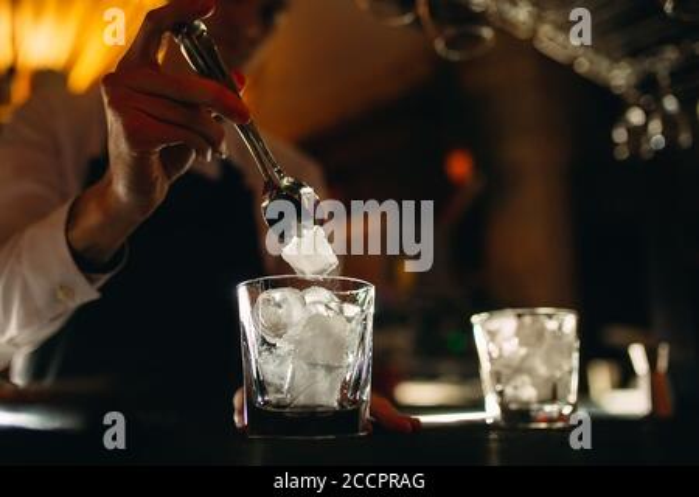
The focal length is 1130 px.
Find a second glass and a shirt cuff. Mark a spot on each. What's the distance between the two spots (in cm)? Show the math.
Second glass: pixel (528, 365), depth ≈ 75.6 cm
Shirt cuff: pixel (61, 263), depth ≈ 79.1 cm
Difference in the image plane ≈ 32.9 cm
Depth difference = 79.1 - 75.6 = 3.5 cm
Straight-line distance = sqrt(difference in the image plane^2 + depth difference^2) = sqrt(32.9^2 + 3.5^2) = 33.1 cm
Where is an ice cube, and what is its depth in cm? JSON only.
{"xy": [309, 253], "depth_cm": 68.3}
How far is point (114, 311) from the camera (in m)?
1.081
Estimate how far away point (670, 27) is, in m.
1.061
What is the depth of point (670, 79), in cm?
110.4
